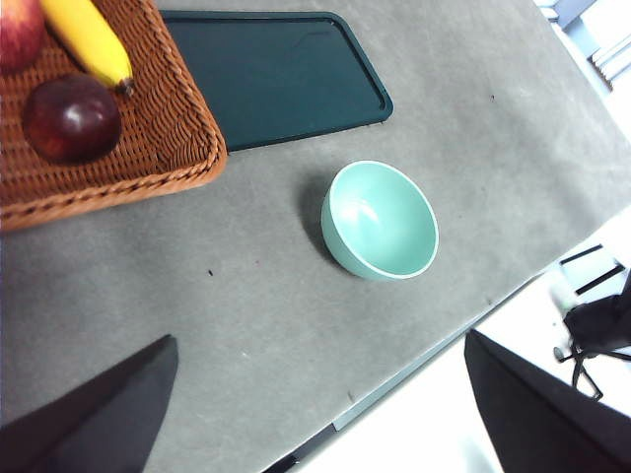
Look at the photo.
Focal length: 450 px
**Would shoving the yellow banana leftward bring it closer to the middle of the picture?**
no

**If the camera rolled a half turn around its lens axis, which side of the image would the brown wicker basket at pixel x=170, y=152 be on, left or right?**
right

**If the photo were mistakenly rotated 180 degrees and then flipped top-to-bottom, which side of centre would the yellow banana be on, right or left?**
right

